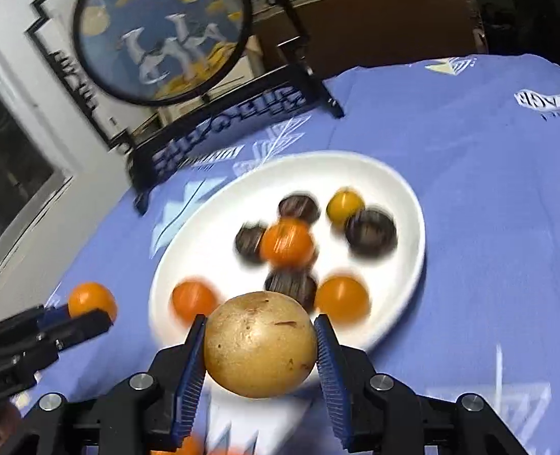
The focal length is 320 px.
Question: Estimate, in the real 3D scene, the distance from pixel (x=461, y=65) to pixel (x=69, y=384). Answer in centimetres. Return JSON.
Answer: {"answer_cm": 78.9}

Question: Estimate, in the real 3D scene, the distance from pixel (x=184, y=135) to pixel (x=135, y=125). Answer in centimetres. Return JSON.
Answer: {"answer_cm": 114.7}

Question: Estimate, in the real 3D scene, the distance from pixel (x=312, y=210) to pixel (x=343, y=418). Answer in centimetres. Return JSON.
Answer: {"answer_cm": 24.0}

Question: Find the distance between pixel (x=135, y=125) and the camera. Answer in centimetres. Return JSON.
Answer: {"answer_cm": 145.5}

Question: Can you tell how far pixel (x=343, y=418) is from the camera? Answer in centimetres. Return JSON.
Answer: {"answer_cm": 6.8}

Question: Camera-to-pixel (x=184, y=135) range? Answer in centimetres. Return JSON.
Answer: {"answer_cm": 53.5}

